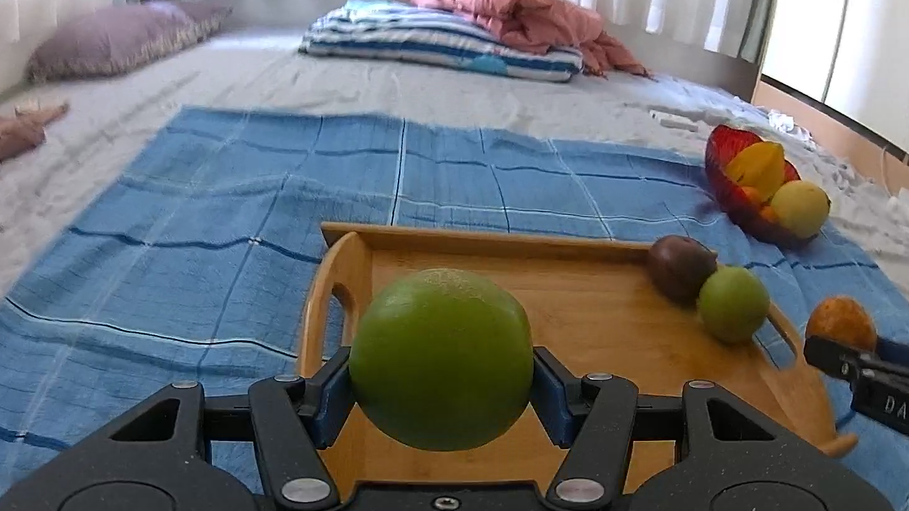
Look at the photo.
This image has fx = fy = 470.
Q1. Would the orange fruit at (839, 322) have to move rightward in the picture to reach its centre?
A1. No.

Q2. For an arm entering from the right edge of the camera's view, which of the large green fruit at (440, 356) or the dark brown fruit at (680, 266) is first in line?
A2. The dark brown fruit.

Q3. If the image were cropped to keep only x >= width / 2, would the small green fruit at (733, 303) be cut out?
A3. No.

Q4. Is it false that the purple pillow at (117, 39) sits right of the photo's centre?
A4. Yes.

